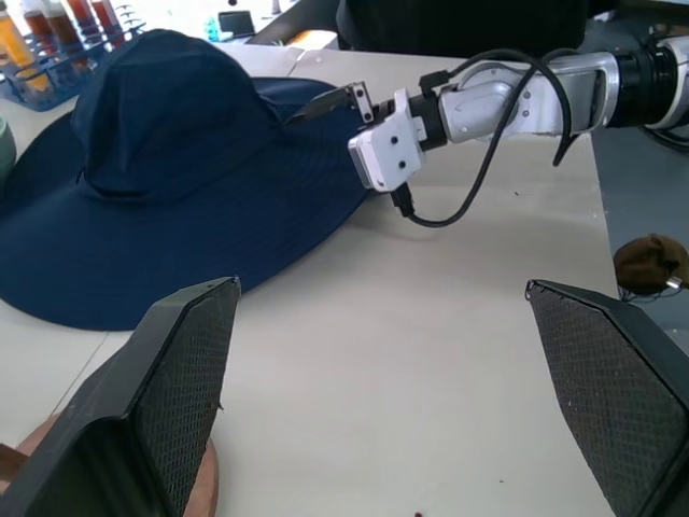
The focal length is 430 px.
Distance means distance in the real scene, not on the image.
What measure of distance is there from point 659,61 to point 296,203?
0.958 feet

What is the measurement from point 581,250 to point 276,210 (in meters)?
0.261

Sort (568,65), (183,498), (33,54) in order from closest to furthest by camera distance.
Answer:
(183,498) < (568,65) < (33,54)

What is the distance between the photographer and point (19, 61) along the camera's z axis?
0.556 m

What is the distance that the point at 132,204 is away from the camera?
1.253ft

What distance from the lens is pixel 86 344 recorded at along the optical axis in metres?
0.319

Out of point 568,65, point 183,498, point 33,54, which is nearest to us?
point 183,498

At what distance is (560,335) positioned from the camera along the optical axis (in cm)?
8.7

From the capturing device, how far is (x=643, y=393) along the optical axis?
64 millimetres

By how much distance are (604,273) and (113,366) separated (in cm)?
36.1

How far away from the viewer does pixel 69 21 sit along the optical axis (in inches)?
22.88

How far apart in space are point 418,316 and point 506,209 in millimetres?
143

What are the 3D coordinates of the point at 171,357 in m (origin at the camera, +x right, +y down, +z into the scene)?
(-0.027, 0.015, 0.067)

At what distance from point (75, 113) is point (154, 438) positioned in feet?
1.314

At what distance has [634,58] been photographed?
29.5cm

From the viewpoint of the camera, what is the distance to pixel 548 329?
3.60 inches

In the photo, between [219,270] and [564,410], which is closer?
[564,410]

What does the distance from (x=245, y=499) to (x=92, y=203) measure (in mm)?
301

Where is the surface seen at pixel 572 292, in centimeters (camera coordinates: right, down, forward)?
(4.7, 0.6, 8.5)

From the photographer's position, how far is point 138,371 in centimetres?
6.3

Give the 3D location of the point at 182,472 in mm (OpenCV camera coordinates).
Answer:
(-26, 35, 70)

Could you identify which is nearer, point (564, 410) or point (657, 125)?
point (564, 410)

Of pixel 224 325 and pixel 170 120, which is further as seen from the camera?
pixel 170 120
